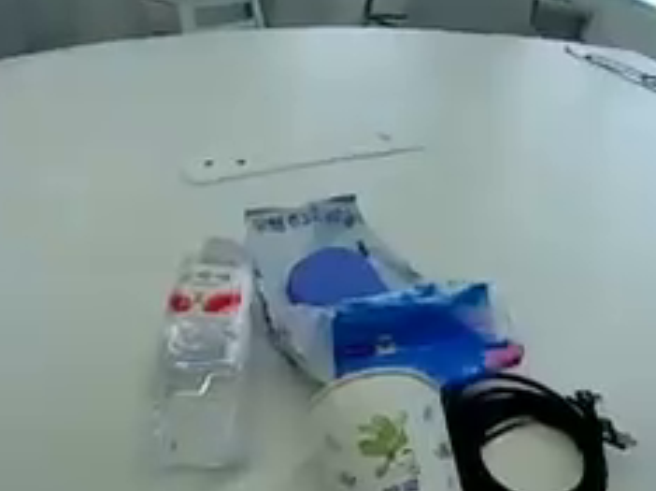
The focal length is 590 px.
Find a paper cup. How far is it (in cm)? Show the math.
Position in the image: (385, 444)
Edge pixels: (326, 482), (449, 453)
Apparent span = √((449 − 326)² + (482 − 453)²) = 126 px
Actual span ≈ 6.1 cm
Depth = focal length × actual span ÷ apparent span = 590 × 6.1 ÷ 126 = 28.6 cm
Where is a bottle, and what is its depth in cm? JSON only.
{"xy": [206, 352], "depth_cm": 29.3}
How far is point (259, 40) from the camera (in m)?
1.00
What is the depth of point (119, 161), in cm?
54.2
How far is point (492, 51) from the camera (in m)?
1.28
